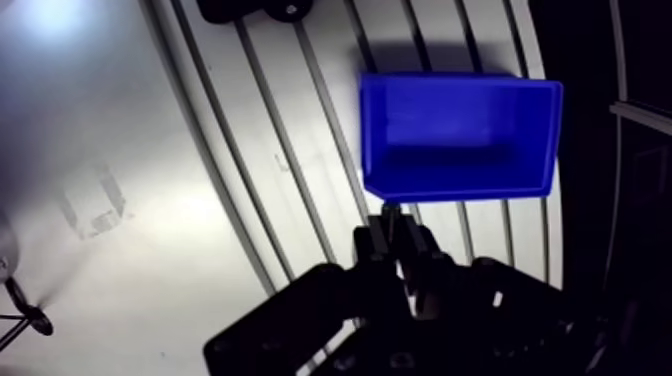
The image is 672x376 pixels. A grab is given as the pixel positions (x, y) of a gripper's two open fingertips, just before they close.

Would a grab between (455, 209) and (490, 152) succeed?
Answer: Yes

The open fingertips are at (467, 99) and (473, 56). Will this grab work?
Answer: Yes

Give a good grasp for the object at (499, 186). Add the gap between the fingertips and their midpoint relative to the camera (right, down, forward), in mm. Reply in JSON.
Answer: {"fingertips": [[466, 149], [471, 211]], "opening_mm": 61, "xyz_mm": [133, -9, 329]}

